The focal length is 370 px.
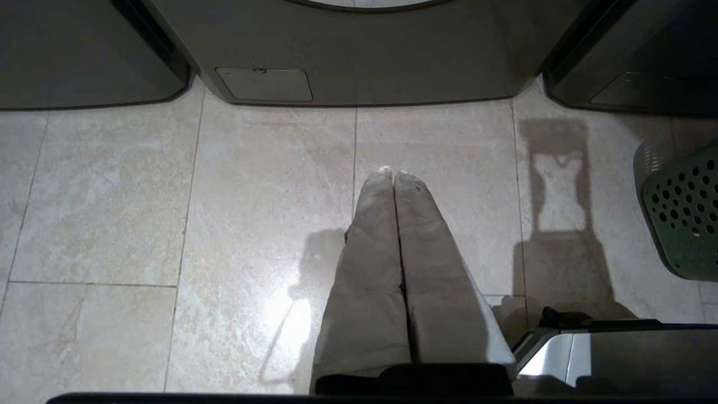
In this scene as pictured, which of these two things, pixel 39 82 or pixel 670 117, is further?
pixel 670 117

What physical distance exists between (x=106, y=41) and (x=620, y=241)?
0.975 meters

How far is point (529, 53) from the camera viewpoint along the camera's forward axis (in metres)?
0.608

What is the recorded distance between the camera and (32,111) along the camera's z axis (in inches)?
30.61

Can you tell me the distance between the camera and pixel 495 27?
538 millimetres

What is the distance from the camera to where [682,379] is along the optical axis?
441 mm

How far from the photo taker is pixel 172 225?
72.3cm

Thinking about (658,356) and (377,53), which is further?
(377,53)

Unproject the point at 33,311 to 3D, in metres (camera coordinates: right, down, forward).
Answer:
(-0.632, 0.207, 0.701)

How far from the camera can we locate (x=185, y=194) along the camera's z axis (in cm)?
73.6

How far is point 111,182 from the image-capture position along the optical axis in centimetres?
74.3

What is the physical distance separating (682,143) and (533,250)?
387 mm

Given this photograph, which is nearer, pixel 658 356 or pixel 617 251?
pixel 658 356

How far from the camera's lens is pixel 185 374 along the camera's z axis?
0.668 m

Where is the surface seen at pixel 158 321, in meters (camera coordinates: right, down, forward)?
(-0.383, 0.222, 0.689)

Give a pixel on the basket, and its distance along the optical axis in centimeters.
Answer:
(684, 224), 61.8 centimeters

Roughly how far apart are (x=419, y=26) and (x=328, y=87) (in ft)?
0.717

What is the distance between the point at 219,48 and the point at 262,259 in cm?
37.8
